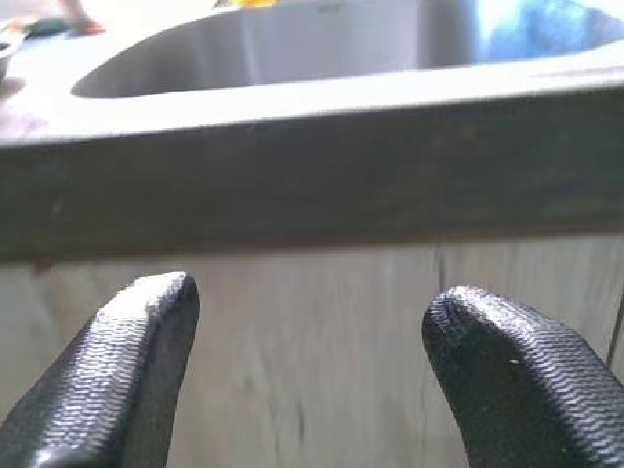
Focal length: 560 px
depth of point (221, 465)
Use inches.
18.7
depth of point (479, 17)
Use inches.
27.1
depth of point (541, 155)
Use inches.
11.8
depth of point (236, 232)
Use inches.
13.4
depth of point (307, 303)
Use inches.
14.8
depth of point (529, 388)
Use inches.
2.8
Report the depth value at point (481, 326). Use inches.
3.4
